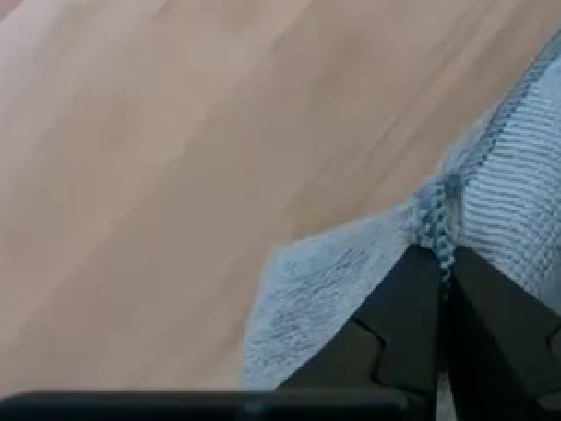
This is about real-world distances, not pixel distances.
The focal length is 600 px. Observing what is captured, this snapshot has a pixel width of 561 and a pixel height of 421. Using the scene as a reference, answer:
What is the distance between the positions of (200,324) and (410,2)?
5.90 inches

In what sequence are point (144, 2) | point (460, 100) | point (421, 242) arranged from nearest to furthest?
point (421, 242) < point (460, 100) < point (144, 2)

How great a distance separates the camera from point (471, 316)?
77 mm

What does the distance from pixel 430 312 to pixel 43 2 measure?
23.3cm

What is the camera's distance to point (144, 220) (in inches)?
9.75

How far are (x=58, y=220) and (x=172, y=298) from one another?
0.179 ft

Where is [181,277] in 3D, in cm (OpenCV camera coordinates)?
(-3.7, 2.6, 24.5)

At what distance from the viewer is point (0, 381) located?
25.9 centimetres

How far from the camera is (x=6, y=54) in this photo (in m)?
0.258

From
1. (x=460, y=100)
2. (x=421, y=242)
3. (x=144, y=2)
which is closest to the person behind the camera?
(x=421, y=242)

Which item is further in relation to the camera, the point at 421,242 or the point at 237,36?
the point at 237,36

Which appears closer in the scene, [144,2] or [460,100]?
[460,100]

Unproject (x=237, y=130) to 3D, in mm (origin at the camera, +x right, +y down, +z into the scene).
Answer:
(-16, -32, 240)

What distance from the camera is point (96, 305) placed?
0.252 m

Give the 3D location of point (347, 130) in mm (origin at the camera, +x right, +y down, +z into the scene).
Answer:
(26, -31, 232)

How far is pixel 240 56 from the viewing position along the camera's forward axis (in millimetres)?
240

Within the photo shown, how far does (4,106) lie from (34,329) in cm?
8.9

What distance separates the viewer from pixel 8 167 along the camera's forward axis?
10.16 inches

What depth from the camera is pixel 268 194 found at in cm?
23.8

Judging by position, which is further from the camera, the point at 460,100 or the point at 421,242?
the point at 460,100

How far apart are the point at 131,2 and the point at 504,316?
21.8 centimetres

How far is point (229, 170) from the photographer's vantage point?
0.241m

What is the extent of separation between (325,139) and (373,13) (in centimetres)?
5.3
